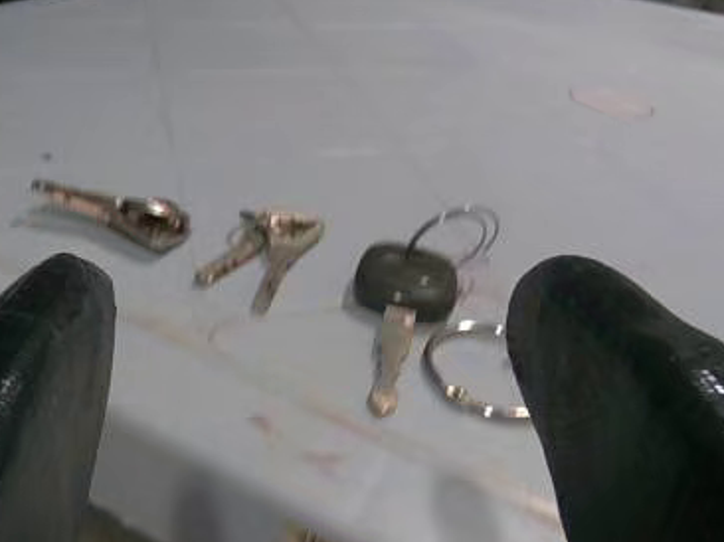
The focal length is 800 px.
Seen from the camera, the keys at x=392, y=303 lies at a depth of 27 cm.
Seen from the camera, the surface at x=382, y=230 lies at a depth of 32 cm.
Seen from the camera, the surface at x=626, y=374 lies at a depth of 8 cm.
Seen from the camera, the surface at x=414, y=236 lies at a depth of 31 cm.
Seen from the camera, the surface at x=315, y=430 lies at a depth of 22 cm.
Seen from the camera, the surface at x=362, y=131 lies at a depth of 41 cm.
